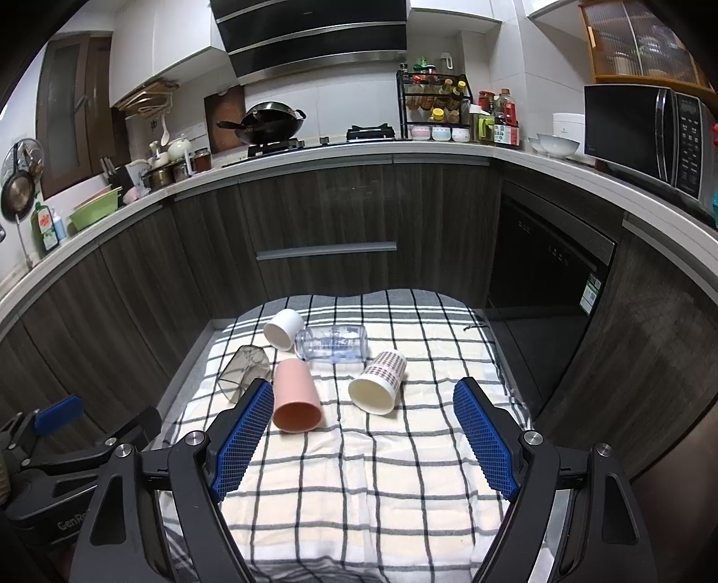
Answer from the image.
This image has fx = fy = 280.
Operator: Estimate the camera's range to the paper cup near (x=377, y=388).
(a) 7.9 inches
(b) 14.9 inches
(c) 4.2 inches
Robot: b
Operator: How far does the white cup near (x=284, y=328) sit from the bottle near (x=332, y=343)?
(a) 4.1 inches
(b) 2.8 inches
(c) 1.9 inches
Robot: a
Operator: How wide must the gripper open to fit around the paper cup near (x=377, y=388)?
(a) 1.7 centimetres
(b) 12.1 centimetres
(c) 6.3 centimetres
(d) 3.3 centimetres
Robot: c
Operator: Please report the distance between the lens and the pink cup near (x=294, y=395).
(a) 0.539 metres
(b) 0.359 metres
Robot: b
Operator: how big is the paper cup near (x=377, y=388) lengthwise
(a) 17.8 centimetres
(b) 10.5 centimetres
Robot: b
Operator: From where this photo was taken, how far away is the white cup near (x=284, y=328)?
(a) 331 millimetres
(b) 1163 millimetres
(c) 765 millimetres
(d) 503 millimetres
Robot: d
